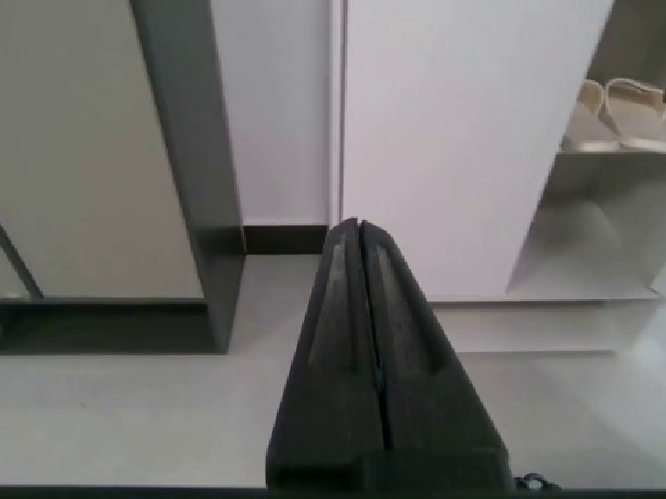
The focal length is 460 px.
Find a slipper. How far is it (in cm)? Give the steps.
Position in the image: (636, 110)
Endpoints: (603, 109), (663, 119)
Size in the image = sqrt((663 - 603)**2 + (119 - 109)**2) = 61 px
Actual size ~ 7.7 cm
Distance = focal length * actual size / size in the image = 460 * 7.7 / 61 = 58.1 cm
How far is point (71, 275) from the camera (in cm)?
58.9
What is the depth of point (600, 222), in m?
0.73
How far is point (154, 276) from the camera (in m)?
0.59
